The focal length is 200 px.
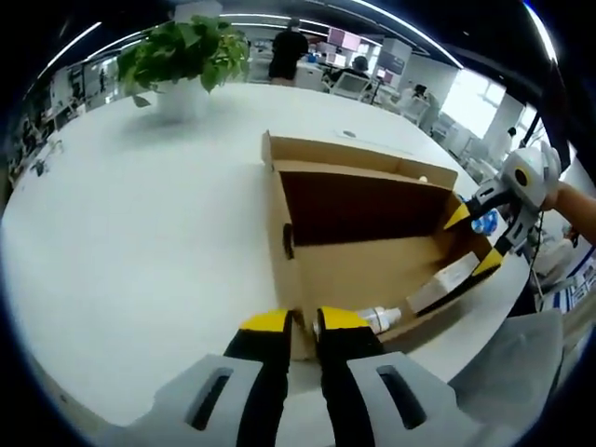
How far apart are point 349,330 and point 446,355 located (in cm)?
22.0

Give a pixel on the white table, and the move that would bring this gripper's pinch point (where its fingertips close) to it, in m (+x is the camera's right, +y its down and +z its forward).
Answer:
(140, 214), offset (-0.229, -0.061, 0.080)

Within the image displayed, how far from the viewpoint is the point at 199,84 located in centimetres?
33.6

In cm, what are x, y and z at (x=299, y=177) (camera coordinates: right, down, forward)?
(-0.6, -4.3, 18.8)

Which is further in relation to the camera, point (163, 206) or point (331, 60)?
point (331, 60)

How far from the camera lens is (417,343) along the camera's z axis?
0.175 m

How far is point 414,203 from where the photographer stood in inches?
10.13

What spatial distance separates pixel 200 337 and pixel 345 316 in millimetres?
139

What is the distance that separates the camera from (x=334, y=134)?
49.3 cm

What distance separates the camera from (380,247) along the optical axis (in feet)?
0.846

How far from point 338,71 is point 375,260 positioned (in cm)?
259.6

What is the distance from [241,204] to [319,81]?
9.860ft

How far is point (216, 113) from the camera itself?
1.510ft

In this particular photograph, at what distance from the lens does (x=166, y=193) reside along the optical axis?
0.240 m

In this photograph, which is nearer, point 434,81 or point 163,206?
point 163,206

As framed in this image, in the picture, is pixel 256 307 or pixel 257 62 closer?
pixel 256 307

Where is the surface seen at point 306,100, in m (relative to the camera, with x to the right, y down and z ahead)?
(0.006, -0.503, 0.704)

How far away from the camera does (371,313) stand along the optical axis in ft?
0.541
